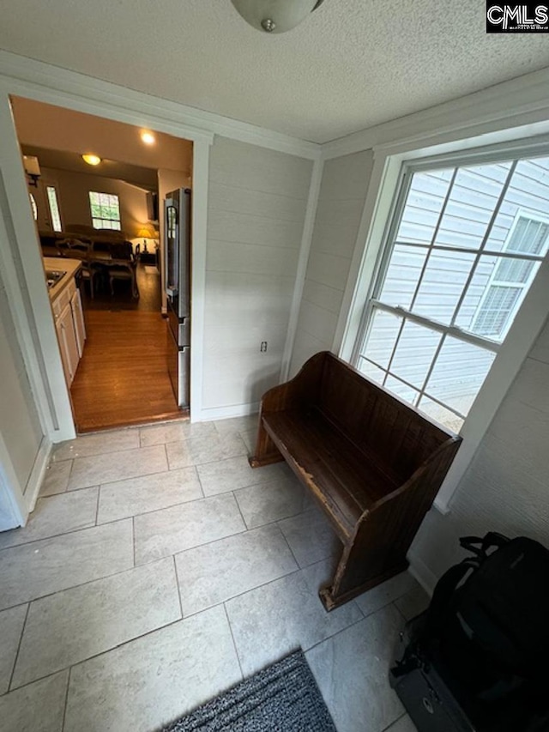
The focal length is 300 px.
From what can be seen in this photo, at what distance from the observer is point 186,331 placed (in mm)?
2342

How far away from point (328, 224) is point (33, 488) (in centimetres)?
250

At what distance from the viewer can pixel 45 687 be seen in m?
1.06

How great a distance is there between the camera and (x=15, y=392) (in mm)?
1649

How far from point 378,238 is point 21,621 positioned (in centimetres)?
252

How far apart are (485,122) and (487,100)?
7 centimetres

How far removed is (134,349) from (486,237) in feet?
11.7

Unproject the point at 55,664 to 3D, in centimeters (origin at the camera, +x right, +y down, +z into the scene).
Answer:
(-83, 113, 112)

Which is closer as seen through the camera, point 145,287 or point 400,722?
point 400,722

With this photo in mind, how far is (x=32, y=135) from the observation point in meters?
2.56

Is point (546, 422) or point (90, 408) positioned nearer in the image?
point (546, 422)

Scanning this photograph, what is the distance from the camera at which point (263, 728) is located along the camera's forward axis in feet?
3.37

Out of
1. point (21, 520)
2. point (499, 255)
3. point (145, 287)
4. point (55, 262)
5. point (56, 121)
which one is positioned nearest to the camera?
point (499, 255)

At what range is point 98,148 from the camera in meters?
2.88

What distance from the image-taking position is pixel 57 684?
3.51ft

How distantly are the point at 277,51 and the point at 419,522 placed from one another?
2045 mm

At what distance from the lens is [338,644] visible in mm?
1279

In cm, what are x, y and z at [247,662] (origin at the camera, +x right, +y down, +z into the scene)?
(-11, 119, 119)

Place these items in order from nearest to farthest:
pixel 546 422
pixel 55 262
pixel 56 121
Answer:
1. pixel 546 422
2. pixel 56 121
3. pixel 55 262

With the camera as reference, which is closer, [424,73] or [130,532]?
[424,73]

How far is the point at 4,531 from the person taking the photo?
5.03ft

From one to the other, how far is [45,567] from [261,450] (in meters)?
1.28

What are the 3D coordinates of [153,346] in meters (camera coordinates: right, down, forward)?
(-1.55, -0.25, 3.82)
